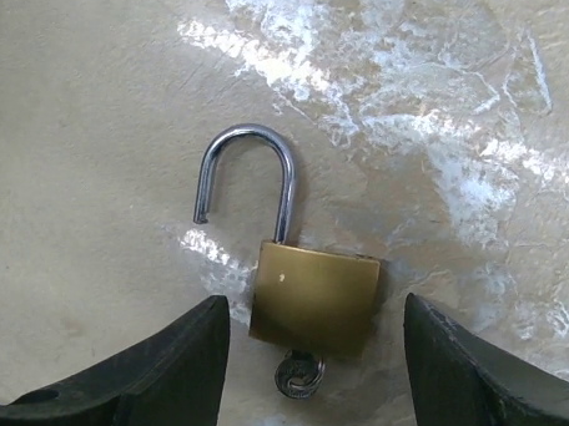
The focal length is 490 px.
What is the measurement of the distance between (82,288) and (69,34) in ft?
0.29

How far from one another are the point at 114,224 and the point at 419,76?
0.11 m

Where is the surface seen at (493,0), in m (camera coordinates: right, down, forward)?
(0.059, -0.060, 0.138)

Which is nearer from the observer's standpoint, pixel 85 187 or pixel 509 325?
pixel 509 325

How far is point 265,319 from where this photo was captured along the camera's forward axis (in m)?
0.15

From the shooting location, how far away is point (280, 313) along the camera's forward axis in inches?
5.97

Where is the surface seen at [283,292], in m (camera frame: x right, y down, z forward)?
(0.000, 0.025, 0.151)

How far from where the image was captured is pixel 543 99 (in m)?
0.14

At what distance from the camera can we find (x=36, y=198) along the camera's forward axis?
0.18 meters

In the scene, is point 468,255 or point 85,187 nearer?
point 468,255

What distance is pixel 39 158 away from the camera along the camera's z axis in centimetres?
18.0

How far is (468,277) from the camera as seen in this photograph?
14.5 centimetres

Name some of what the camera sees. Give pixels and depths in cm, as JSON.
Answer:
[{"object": "key", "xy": [300, 378], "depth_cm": 16.0}, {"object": "small brass padlock", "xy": [316, 303], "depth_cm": 14.8}]

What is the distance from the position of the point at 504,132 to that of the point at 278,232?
74mm

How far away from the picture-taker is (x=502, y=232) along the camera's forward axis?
0.464 ft

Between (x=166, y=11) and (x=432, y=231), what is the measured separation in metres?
0.11

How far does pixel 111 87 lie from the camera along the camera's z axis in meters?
0.17
